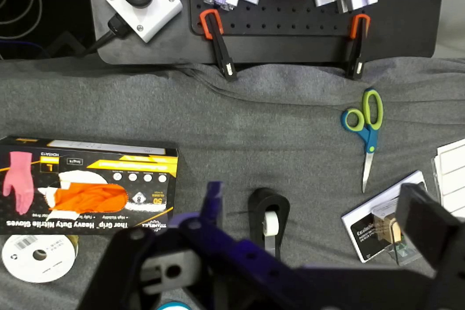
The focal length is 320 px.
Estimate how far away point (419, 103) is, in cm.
64.0
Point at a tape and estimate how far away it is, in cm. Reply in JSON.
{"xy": [38, 256], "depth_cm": 50.9}
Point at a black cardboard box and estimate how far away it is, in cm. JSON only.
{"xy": [75, 187], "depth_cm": 46.0}
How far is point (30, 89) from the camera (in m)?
0.47
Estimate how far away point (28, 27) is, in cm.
97.3
